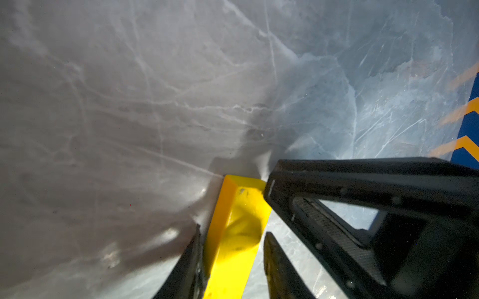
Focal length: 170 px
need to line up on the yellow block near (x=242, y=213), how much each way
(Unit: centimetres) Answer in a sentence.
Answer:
For the TCP to aim directly at the yellow block near (x=242, y=213), the required in-plane correction is 0.4 centimeters right and 1.9 centimeters up.
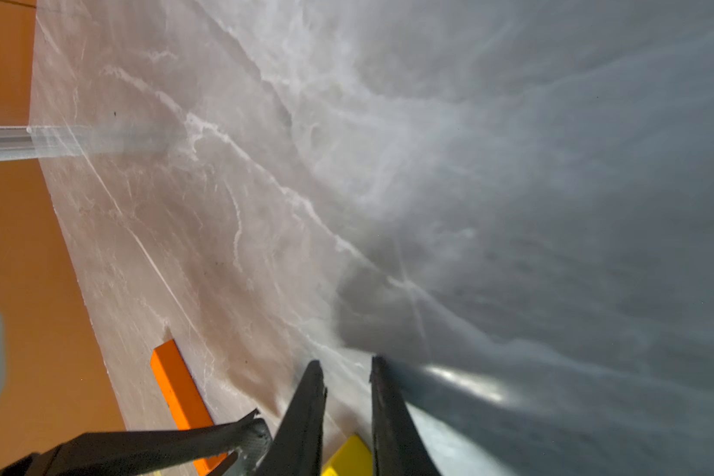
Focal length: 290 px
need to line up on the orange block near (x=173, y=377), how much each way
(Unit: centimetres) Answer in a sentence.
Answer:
For the TCP to aim directly at the orange block near (x=173, y=377), the required in-plane correction is 13.0 centimeters left and 11.1 centimeters down.
